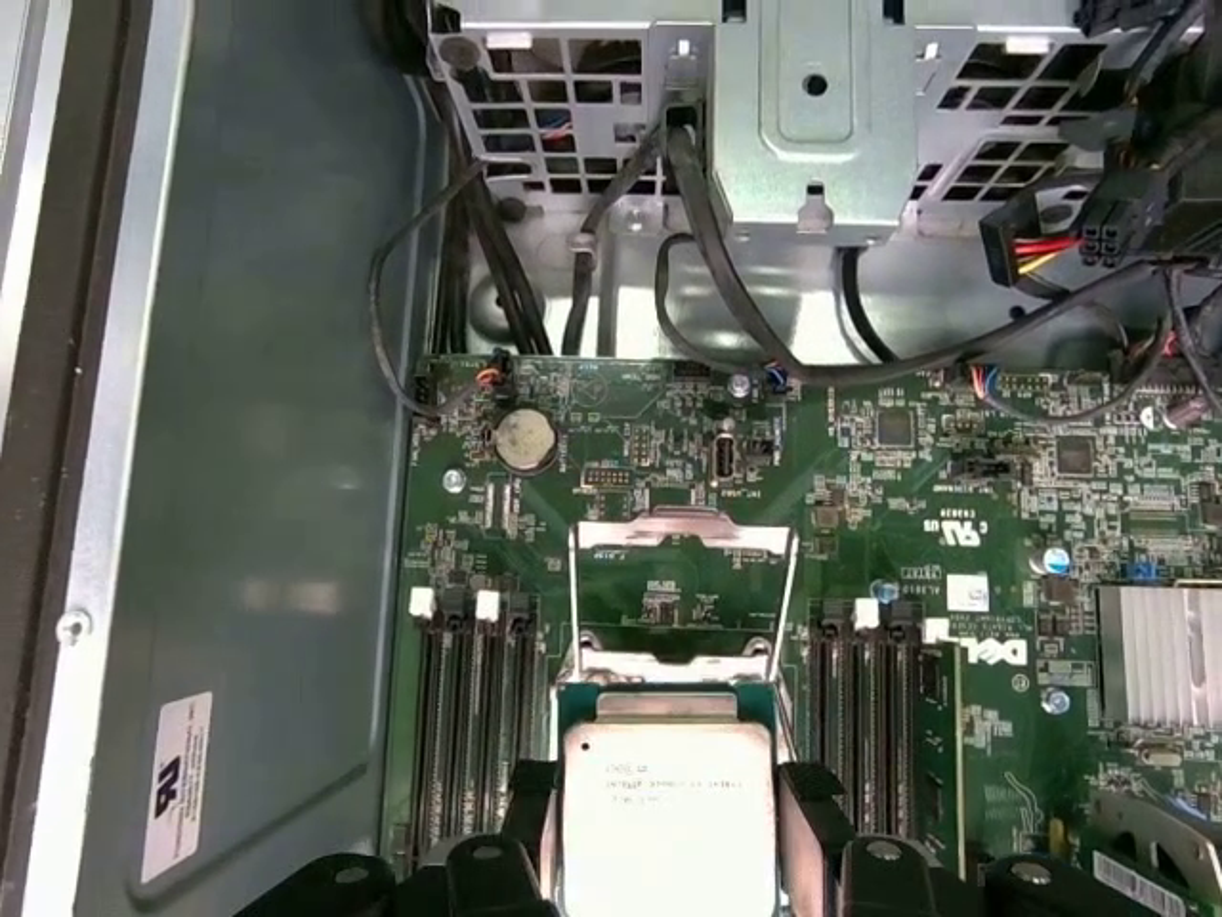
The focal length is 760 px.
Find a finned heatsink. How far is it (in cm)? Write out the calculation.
Pixel: (1159, 635)
Endpoints: (1159, 589), (1159, 725)
Size in pixels = 725 - 589 = 136 px
Real size ≈ 4.0 cm
Distance from the camera = focal length × real size / size in pixels = 760 × 4.0 / 136 = 22.4 cm
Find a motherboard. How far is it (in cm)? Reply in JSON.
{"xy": [990, 677], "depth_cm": 23.7}
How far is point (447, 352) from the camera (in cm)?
27.4
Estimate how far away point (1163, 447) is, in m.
0.24
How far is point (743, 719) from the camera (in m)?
0.15
